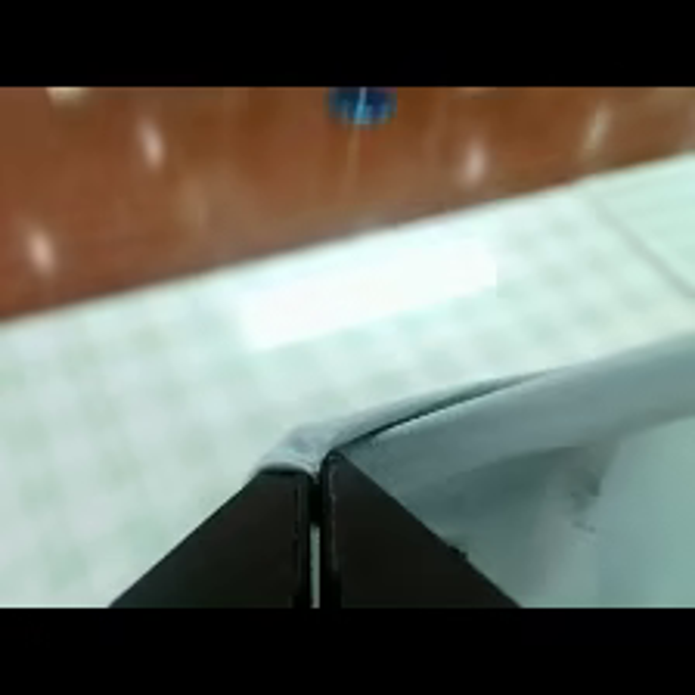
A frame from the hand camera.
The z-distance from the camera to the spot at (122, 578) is 660 millimetres.
